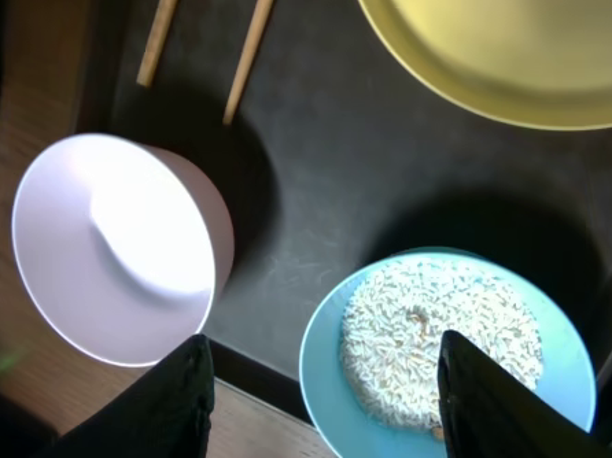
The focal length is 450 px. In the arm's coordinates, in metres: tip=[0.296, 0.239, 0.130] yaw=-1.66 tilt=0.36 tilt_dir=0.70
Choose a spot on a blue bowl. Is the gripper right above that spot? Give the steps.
Blue bowl: at (356, 435)
Where the gripper would land: (388, 231)
Offset right in the image ≈ -0.008 m
Offset up in the image ≈ -0.096 m
Image right, in the arm's axes = (cos(yaw), sin(yaw)) = (cos(-1.66), sin(-1.66)) = (-0.089, -0.996)
Image up, in the arm's axes = (-sin(yaw), cos(yaw)) = (0.996, -0.089)
Move = offset right · image right + offset up · image up = -0.008 · (-0.089, -0.996) + (-0.096) · (0.996, -0.089) = (-0.095, 0.017) m
Goal = tip + move = (0.296, 0.239) + (-0.095, 0.017) = (0.201, 0.256) m
Distance to move = √((-0.095)² + 0.017²) = 0.097 m
Lined up (within 0.02 m)? 0.097 ≥ 0.02, so no
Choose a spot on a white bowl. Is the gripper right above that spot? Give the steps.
White bowl: at (124, 225)
Where the gripper would land: (388, 231)
Offset right in the image ≈ -0.153 m
Offset up in the image ≈ -0.006 m
Image right, in the arm's axes = (cos(yaw), sin(yaw)) = (cos(-1.66), sin(-1.66)) = (-0.089, -0.996)
Image up, in the arm's axes = (-sin(yaw), cos(yaw)) = (0.996, -0.089)
Move = offset right · image right + offset up · image up = -0.153 · (-0.089, -0.996) + (-0.006) · (0.996, -0.089) = (0.008, 0.153) m
Goal = tip + move = (0.296, 0.239) + (0.008, 0.153) = (0.304, 0.392) m
Distance to move = √(0.008² + 0.153²) = 0.153 m
Lined up (within 0.02 m)? 0.153 ≥ 0.02, so no
